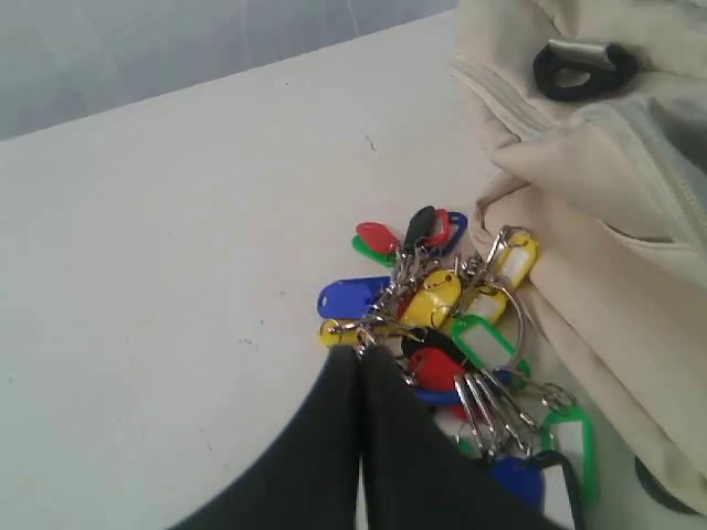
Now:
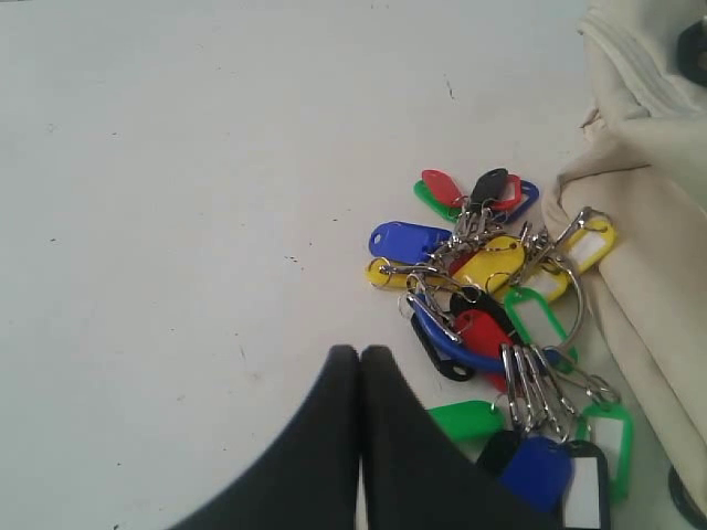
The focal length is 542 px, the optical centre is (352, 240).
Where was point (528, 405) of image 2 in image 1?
[491, 429]
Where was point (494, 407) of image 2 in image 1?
[459, 439]
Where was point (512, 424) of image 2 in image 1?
[479, 451]
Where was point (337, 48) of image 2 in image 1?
[260, 127]
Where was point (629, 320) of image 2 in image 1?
[566, 323]
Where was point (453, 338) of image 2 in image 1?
[408, 381]
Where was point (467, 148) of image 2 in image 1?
[395, 194]
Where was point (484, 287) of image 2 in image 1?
[430, 324]
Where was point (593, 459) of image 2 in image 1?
[559, 467]
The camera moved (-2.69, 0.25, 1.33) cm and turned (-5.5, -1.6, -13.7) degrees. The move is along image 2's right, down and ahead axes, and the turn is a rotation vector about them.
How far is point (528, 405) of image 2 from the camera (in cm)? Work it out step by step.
Same point in image 1: (491, 429)
Lens distortion: small
With the camera's turn undone = (491, 429) rotated by (5.5, 1.6, 13.7) degrees = (461, 402)
Parallax in x = 461 − 528 = -67 px
Pixels from centre = 461 − 352 = 109 px
Depth = (focal length × move right − pixels from centre × move ahead) / parallax = (542 × (-2.69) − 109 × 1.33) / (-67) = (-1457.98 − 144.97) / (-67) = -1602.95 / (-67) = 23.9 cm
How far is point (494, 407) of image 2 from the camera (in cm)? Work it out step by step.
Same point in image 1: (459, 439)
Lens distortion: small
With the camera's turn undone = (459, 439) rotated by (5.5, 1.6, 13.7) degrees = (428, 404)
Parallax in x = 428 − 494 = -66 px
Pixels from centre = 428 − 352 = 76 px
Depth = (focal length × move right − pixels from centre × move ahead) / parallax = (542 × (-2.69) − 76 × 1.33) / (-66) = (-1457.98 − 101.08) / (-66) = -1559.06 / (-66) = 23.6 cm
